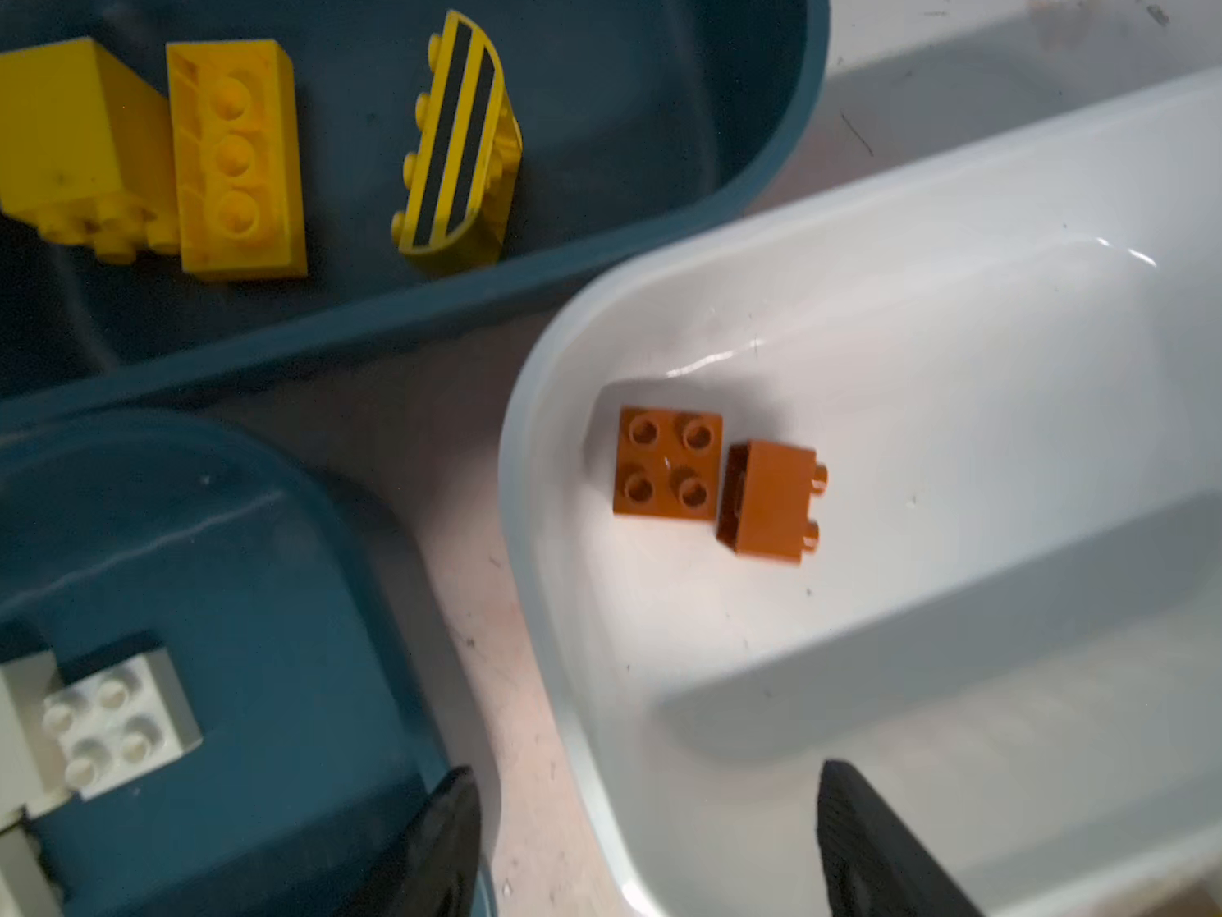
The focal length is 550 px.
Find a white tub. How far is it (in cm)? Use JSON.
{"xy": [1097, 340], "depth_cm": 19.3}
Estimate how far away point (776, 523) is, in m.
0.154
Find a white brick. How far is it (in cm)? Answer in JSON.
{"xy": [123, 726], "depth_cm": 16.9}
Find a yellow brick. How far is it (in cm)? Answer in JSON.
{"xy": [233, 80], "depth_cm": 16.7}
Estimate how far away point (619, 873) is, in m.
0.123
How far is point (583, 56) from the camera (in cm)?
18.4
